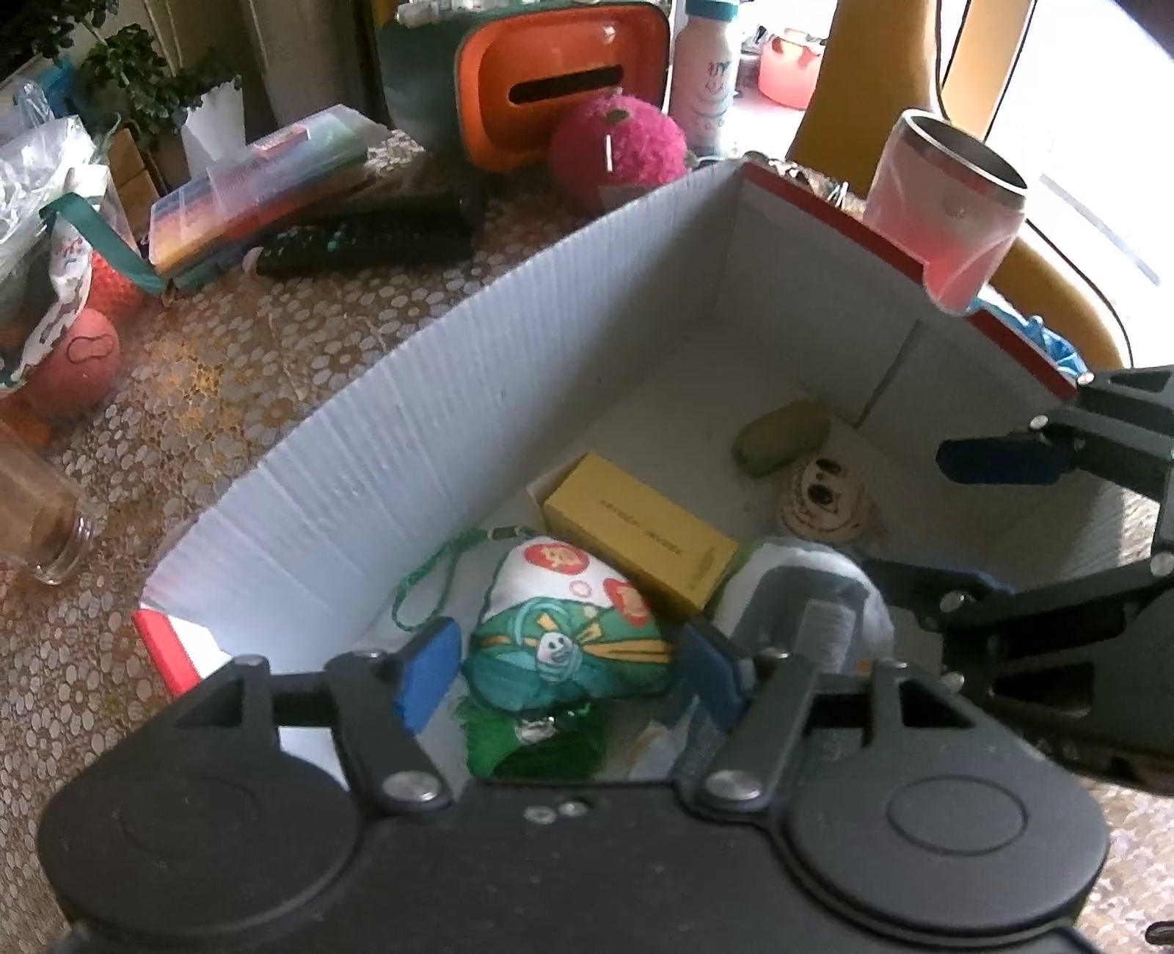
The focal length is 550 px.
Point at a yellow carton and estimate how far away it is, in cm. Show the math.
Location: (637, 533)
Edges: (559, 481), (718, 589)
Span in pixels = sqrt((718 - 559)**2 + (589 - 481)**2) = 192 px
True span ~ 7.2 cm
Depth = focal length * true span / span in pixels = 550 * 7.2 / 192 = 20.6 cm
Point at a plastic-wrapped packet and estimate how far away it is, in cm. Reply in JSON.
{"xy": [806, 595], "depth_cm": 15.3}
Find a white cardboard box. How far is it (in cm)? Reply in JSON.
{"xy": [353, 470], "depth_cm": 15.2}
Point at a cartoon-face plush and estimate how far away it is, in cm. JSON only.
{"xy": [821, 500], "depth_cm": 21.0}
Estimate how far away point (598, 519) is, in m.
0.201
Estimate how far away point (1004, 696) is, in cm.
8.6
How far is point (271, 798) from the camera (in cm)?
5.2
